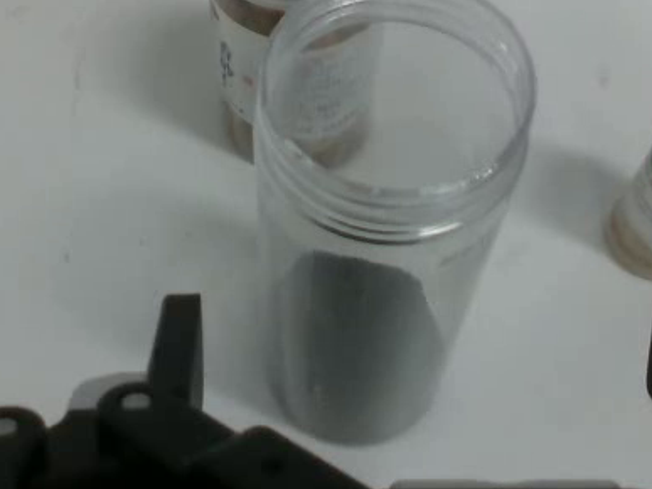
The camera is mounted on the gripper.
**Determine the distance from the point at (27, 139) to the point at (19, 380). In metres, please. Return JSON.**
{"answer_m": 0.107}

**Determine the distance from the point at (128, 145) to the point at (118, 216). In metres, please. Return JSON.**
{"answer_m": 0.034}

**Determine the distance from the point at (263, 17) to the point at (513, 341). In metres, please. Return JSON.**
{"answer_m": 0.154}

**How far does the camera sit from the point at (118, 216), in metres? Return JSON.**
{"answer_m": 0.406}

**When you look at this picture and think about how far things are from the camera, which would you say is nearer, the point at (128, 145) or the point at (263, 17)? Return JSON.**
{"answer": "point at (263, 17)"}

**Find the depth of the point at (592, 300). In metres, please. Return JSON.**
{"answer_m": 0.397}

